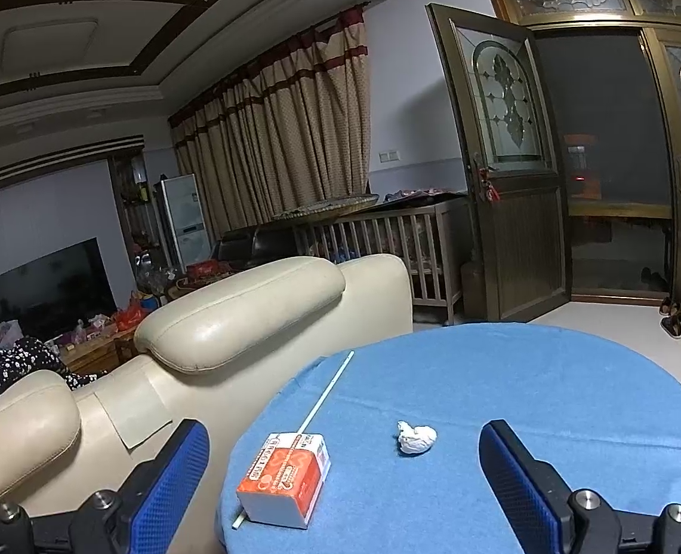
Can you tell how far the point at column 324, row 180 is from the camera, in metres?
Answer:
3.32 m from the camera.
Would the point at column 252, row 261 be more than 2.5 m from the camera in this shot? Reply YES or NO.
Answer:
YES
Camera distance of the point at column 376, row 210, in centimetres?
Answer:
Somewhere near 243 cm.
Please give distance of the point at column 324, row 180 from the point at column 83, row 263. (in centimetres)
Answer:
Just about 262 cm.
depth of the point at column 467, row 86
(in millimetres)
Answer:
It's roughly 1821 mm from the lens.
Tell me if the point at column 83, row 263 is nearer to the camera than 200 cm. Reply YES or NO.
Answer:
NO
